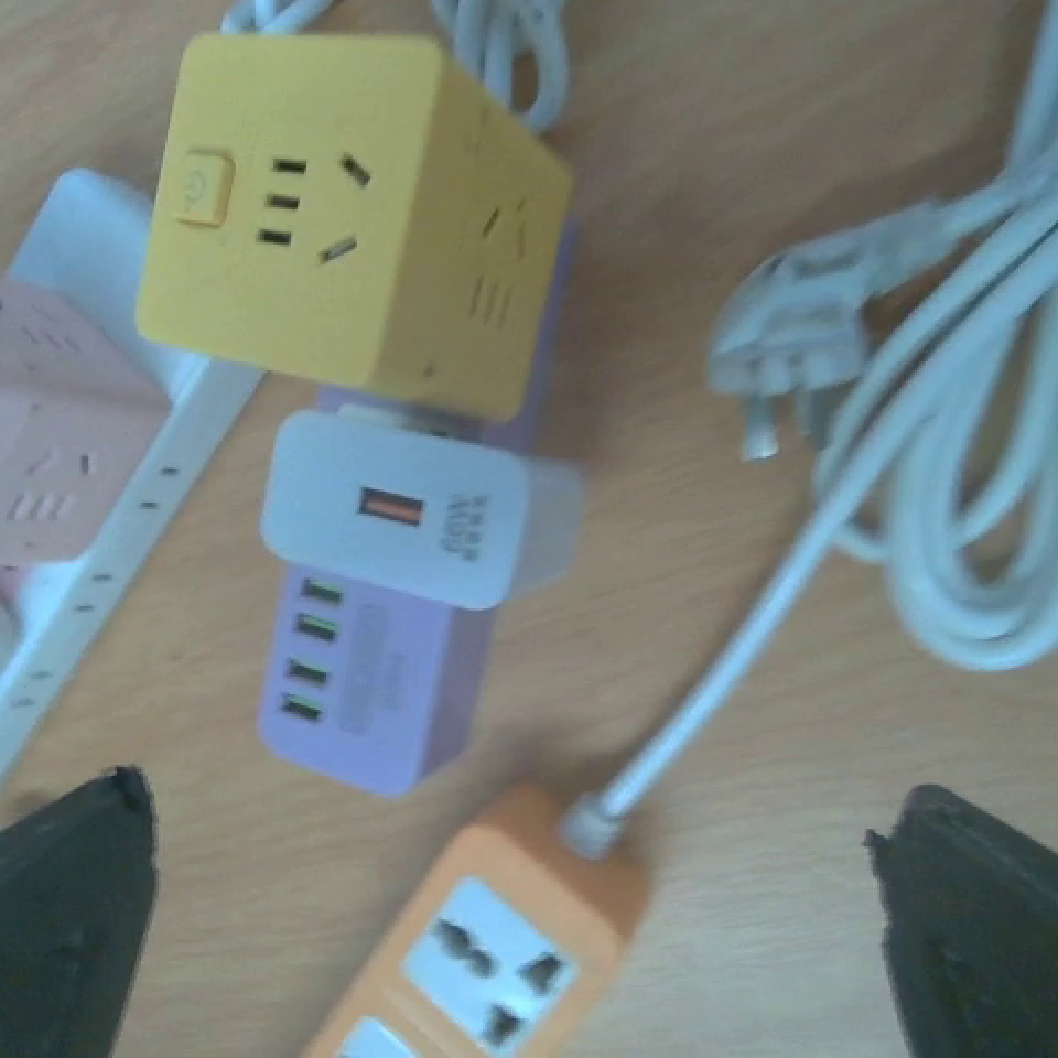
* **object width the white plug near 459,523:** 0.028 meters
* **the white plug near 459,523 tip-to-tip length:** 0.063 meters
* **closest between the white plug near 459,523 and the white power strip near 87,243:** the white plug
